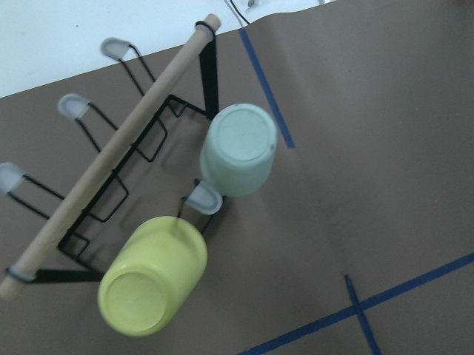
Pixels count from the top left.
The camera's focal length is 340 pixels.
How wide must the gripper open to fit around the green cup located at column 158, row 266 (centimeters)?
Around 6.4 cm across.
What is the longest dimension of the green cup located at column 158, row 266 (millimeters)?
104 mm, roughly.
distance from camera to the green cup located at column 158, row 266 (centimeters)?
The green cup located at column 158, row 266 sits about 25.5 cm away.
